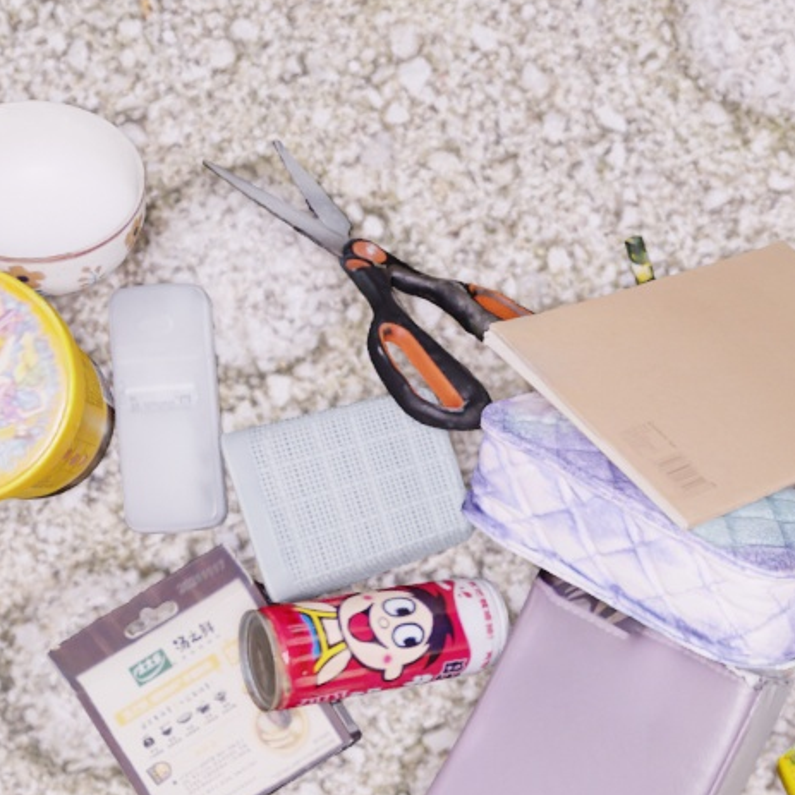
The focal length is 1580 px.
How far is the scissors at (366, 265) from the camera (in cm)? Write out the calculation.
Edges: (205, 162), (477, 428)
True size across the view ≈ 20.0 cm
Size in the image = sqrt((477 - 205)^2 + (428 - 162)^2) = 380 px
Distance from the camera = focal length * true size / size in the image = 1580 * 20.0 / 380 = 83.2 cm
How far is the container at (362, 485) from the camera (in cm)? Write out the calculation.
Edges: (245, 523), (459, 466)
True size across the view ≈ 11.7 cm
Size in the image = sqrt((459 - 245)^2 + (523 - 466)^2) = 221 px
Distance from the camera = focal length * true size / size in the image = 1580 * 11.7 / 221 = 83.6 cm
